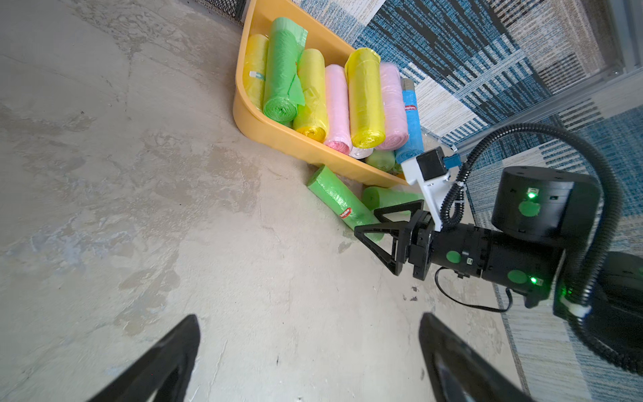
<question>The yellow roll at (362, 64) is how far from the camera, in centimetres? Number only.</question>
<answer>32.8</answer>
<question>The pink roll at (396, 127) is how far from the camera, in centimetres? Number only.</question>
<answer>32.9</answer>
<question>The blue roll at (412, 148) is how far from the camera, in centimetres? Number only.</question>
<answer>35.4</answer>
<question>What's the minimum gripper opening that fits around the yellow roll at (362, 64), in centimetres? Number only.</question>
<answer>4.5</answer>
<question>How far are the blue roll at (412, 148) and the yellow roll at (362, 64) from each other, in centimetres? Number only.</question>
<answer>14.0</answer>
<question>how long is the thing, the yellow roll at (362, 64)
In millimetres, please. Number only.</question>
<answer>145</answer>
